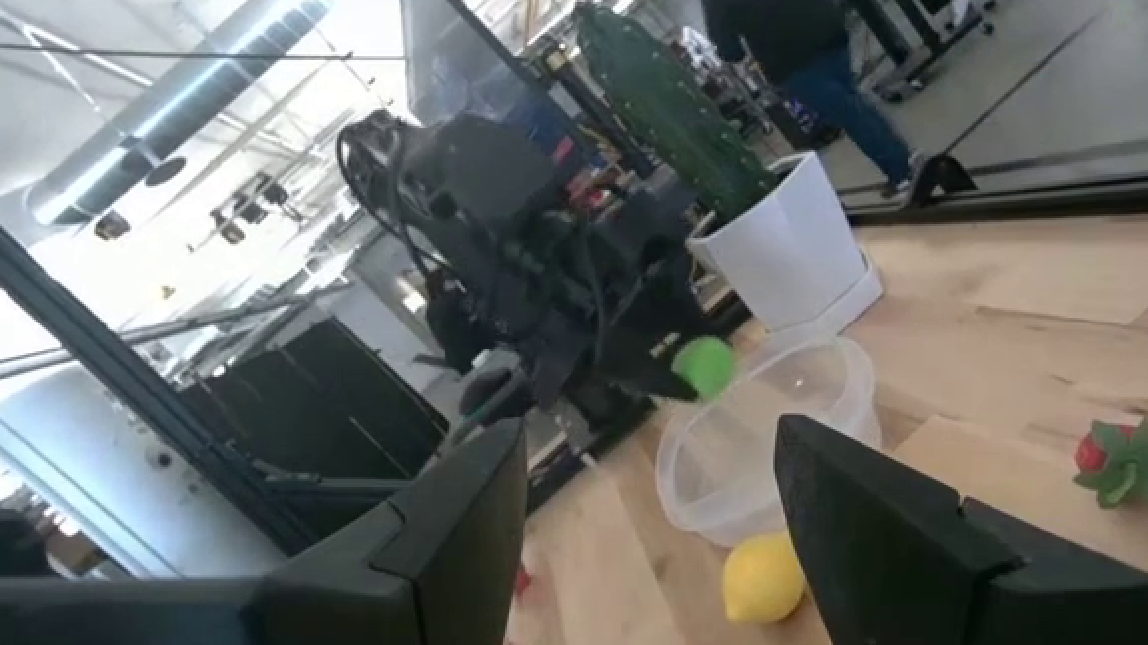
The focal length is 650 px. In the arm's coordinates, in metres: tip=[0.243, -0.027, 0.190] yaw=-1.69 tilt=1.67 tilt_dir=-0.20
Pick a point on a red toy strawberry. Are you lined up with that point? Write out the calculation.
Red toy strawberry: pixel (1129, 458)
Going straight down, the gripper lands: below the image
Gap right in the image ≈ 0.121 m
Gap up in the image ≈ 0.138 m
Image right, in the arm's axes = (cos(yaw), sin(yaw)) = (cos(-1.69), sin(-1.69)) = (-0.119, -0.993)
Image up, in the arm's axes = (-sin(yaw), cos(yaw)) = (0.993, -0.119)
Move = gap right × image right + gap up × image up = 0.121 × (-0.119, -0.993) + 0.138 × (0.993, -0.119) = (0.123, -0.137) m
Goal = tip + move = (0.243, -0.027) + (0.123, -0.137) = (0.366, -0.164) m
Distance to move = √(0.123² + (-0.137)²) = 0.184 m
Lined up (within 0.02 m)? 0.184 ≥ 0.02, so no
